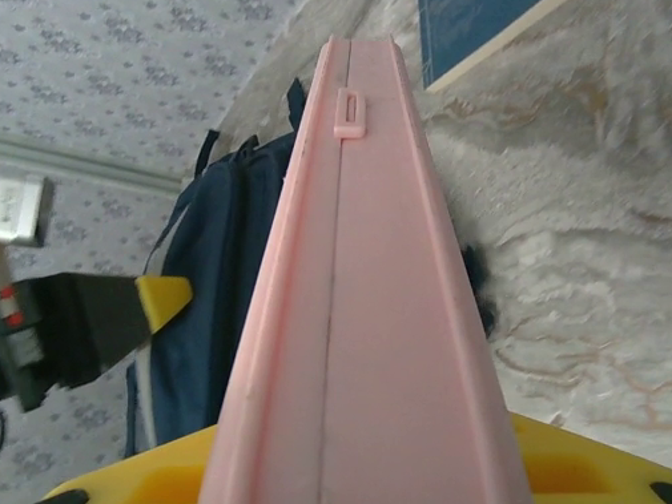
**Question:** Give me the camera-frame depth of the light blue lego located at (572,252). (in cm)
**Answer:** Not visible

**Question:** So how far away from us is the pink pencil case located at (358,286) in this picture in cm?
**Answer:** 7.3 centimetres

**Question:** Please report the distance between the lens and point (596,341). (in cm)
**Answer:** 23.8 centimetres

